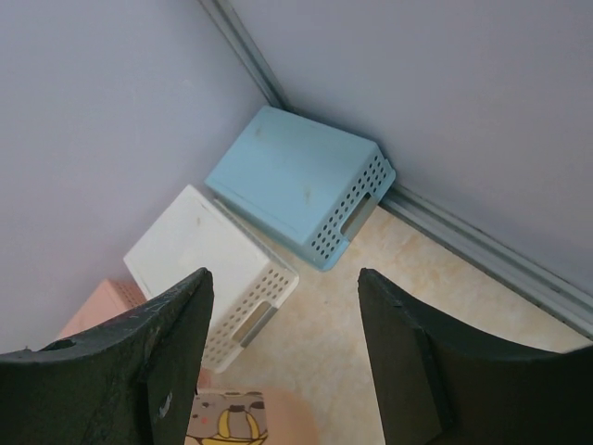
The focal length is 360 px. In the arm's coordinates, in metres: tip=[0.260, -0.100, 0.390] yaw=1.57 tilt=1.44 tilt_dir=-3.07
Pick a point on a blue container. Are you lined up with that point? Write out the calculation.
Blue container: at (306, 180)
Where the gripper would land if it went straight down: (428, 388)
Error right in the picture ≈ -0.116 m
Error up in the picture ≈ 0.293 m
Picture right, in the arm's axes = (cos(yaw), sin(yaw)) = (cos(1.57), sin(1.57)) = (0.001, 1.000)
Picture up, in the arm's axes = (-sin(yaw), cos(yaw)) = (-1.000, 0.001)
Move = error right × picture right + error up × picture up = -0.116 × (0.001, 1.000) + 0.293 × (-1.000, 0.001) = (-0.293, -0.116) m
Target = tip + move = (0.260, -0.100) + (-0.293, -0.116) = (-0.033, -0.216) m
Distance to move = √((-0.293)² + (-0.116)²) = 0.315 m
Lined up (within 0.02 m)? 0.315 ≥ 0.02, so no
